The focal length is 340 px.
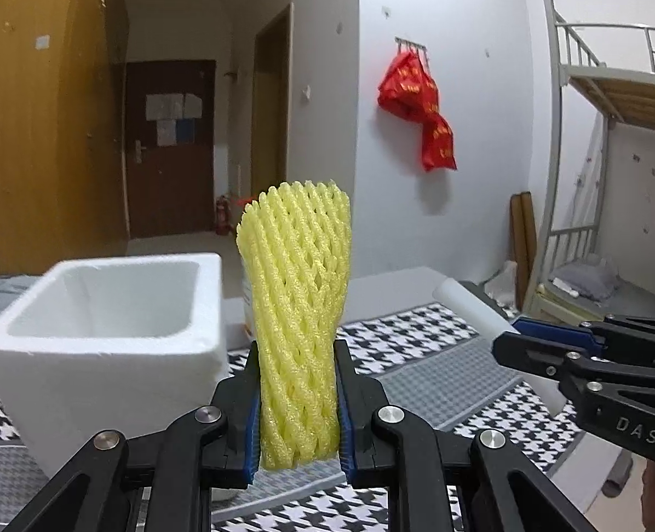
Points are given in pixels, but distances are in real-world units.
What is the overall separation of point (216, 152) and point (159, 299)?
12.148ft

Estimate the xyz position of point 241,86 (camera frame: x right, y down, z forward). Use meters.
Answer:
(-0.809, -1.758, 2.878)

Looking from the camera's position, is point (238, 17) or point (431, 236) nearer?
point (431, 236)

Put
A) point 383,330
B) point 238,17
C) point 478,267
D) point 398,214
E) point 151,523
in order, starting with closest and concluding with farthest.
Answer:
1. point 151,523
2. point 383,330
3. point 398,214
4. point 478,267
5. point 238,17

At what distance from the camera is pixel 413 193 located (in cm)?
166.8

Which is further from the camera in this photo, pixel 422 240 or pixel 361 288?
pixel 422 240

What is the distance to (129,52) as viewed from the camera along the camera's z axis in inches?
105.37

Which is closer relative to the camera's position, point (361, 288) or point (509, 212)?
point (361, 288)

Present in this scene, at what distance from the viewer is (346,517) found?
0.219 meters

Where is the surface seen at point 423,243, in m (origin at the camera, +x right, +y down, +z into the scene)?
(0.528, -0.120, 1.809)

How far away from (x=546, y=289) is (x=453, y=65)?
126.7 cm

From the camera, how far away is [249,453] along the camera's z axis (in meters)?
0.072

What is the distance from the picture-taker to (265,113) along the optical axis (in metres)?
2.612

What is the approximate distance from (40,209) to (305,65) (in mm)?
1603

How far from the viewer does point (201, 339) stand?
179 mm

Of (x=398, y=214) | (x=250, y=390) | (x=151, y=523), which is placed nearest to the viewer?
(x=151, y=523)

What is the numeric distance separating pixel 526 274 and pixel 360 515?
2392 mm

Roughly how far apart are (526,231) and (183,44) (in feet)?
12.668

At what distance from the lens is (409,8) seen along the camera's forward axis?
131.3 cm

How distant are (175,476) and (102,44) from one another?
8.335ft

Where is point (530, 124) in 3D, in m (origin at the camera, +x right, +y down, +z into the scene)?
(1.551, -1.043, 2.037)

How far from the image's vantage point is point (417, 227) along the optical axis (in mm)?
1751

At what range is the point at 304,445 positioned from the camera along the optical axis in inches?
3.10
